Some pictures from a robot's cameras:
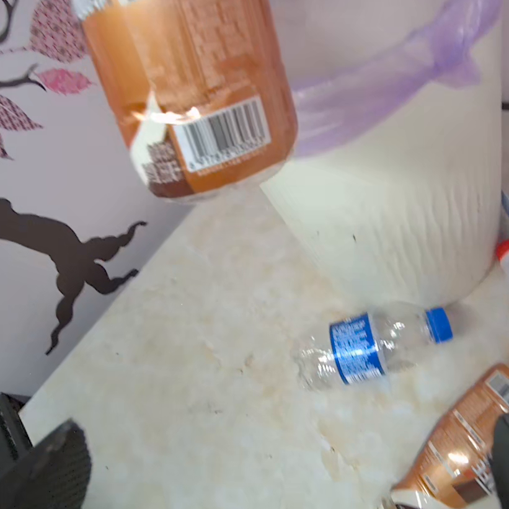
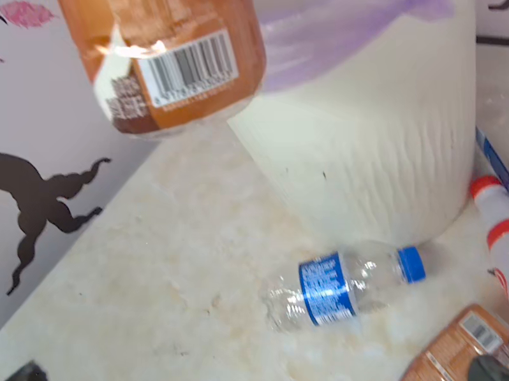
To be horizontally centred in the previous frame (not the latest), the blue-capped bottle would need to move left.
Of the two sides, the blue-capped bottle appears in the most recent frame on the right.
